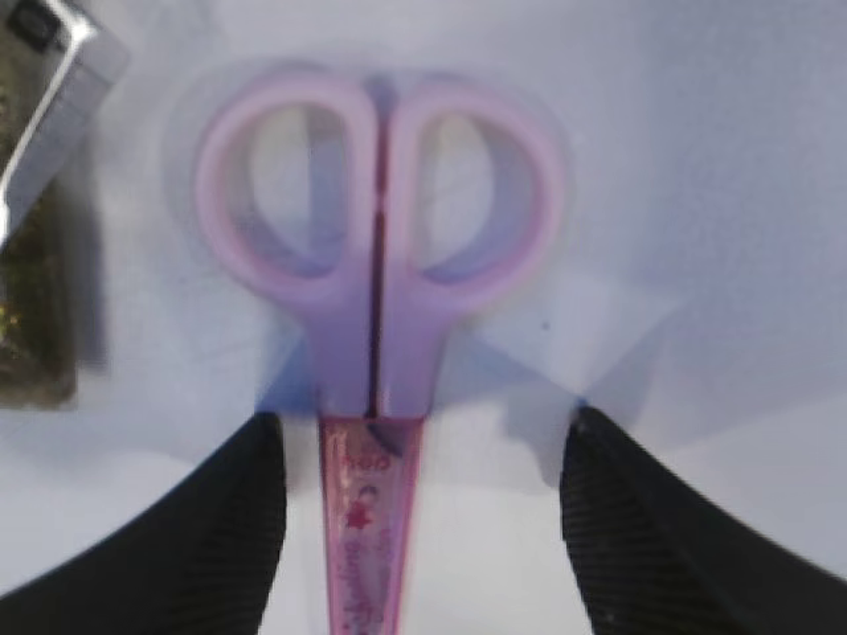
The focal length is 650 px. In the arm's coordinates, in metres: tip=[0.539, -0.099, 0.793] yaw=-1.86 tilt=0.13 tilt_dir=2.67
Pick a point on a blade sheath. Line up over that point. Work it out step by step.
Blade sheath: pixel (375, 516)
Going straight down, the gripper lands at: (419, 429)
Gap right in the picture ≈ -0.008 m
Gap up in the picture ≈ -0.013 m
Picture right, in the arm's axes = (cos(yaw), sin(yaw)) = (cos(-1.86), sin(-1.86)) = (-0.285, -0.958)
Picture up, in the arm's axes = (-sin(yaw), cos(yaw)) = (0.958, -0.285)
Move = gap right · picture right + gap up · picture up = -0.008 · (-0.285, -0.958) + (-0.013) · (0.958, -0.285) = (-0.010, 0.011) m
Goal = tip + move = (0.539, -0.099) + (-0.010, 0.011) = (0.529, -0.088) m
Length of the move = √((-0.010)² + 0.011²) = 0.015 m
Lined up before moving (within 0.02 m)? 0.015 < 0.02, so yes
